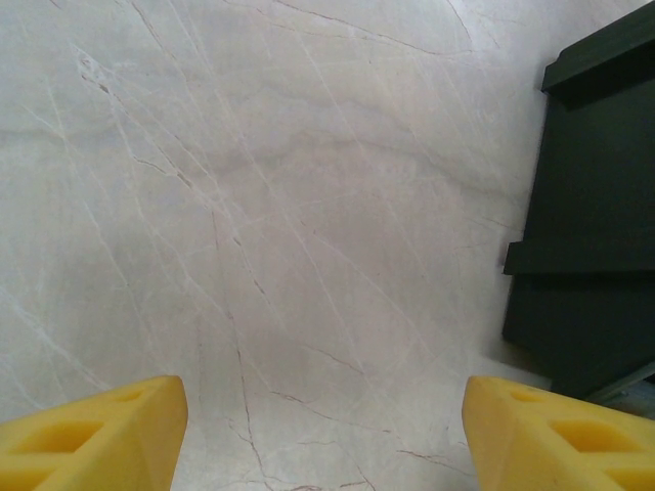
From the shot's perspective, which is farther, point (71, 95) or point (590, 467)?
point (71, 95)

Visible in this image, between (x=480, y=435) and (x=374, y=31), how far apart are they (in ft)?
0.461

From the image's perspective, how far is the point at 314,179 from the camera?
136 mm

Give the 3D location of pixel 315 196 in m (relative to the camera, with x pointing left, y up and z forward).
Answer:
(0.002, 0.017, 0.136)

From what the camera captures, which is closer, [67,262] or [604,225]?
[67,262]

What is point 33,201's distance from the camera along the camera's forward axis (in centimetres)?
10.2

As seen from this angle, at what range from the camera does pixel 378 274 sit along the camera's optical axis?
144mm

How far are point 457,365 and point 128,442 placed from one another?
0.408ft

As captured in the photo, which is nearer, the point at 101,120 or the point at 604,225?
the point at 101,120

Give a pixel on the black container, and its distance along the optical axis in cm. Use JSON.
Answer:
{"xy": [594, 225], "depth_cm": 14.7}

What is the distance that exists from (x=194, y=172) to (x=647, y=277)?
0.140 meters

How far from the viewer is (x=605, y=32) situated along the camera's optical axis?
17.1cm

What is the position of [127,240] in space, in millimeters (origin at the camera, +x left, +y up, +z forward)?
(53, 2, 110)

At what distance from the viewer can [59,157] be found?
105 millimetres

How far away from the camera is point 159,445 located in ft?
0.260

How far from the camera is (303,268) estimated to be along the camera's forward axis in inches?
5.19

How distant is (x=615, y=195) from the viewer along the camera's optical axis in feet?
0.471
